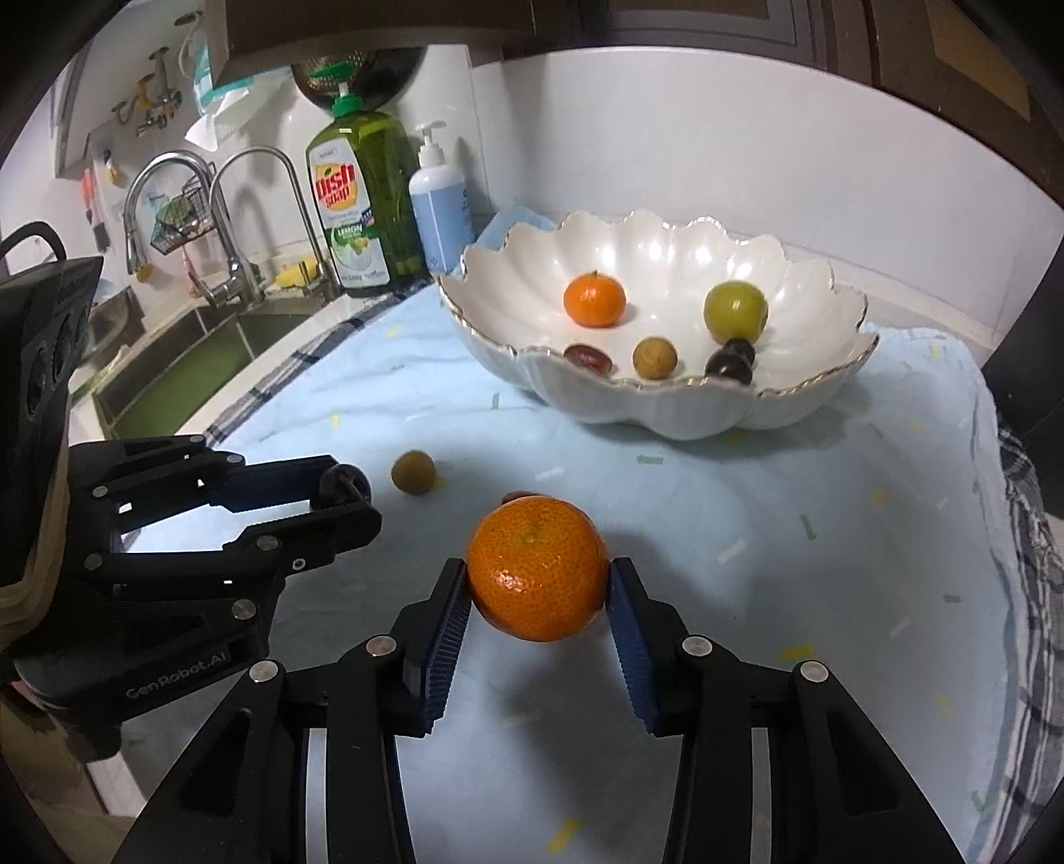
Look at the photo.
For a 3 inches opening, is the large orange mandarin narrow enough? Answer yes or no.
Answer:
Yes
the depth at the large orange mandarin? (in inches) No need to be exact. Write numbers in words.
Answer:
Four inches
